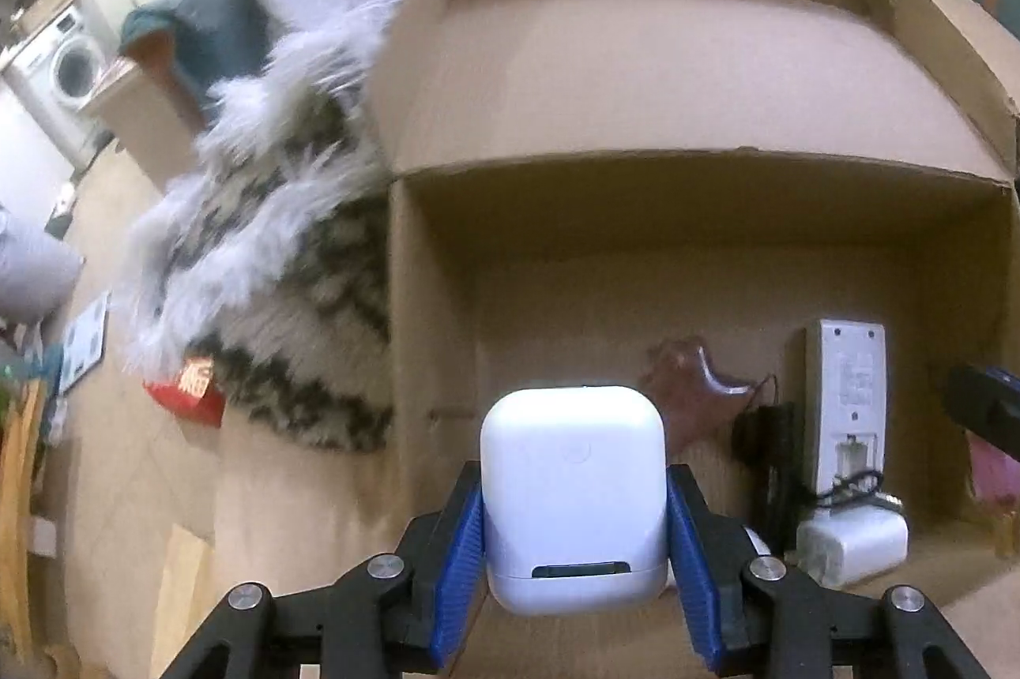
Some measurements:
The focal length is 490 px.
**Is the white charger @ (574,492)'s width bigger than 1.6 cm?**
yes

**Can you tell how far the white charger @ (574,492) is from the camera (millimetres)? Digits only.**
98

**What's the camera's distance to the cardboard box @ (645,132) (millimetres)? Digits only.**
159

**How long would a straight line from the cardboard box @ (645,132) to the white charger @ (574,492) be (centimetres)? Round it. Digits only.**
12

